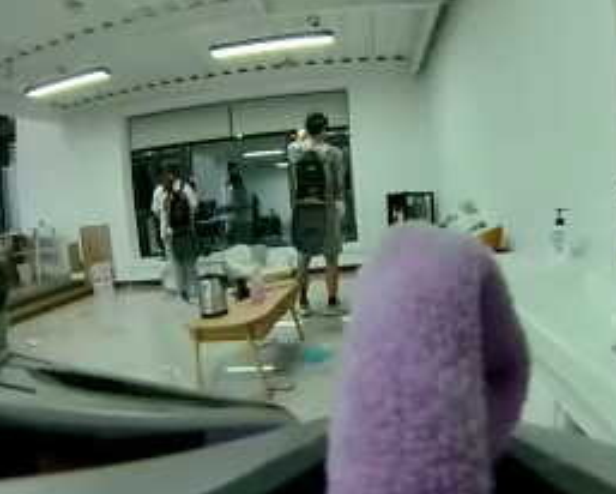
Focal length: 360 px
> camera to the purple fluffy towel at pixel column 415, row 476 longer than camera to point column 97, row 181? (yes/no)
no
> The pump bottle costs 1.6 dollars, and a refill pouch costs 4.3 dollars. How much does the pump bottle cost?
The pump bottle costs 1.6 dollars.
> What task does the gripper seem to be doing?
Handling a fluffy cloth
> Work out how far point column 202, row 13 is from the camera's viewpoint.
303 centimetres
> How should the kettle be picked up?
Grip it by its handle and keep it upright, in case there is hot water inside.
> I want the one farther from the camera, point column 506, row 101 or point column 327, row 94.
point column 327, row 94
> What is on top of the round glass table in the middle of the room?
The table is wooden, not glass; a kettle is on it
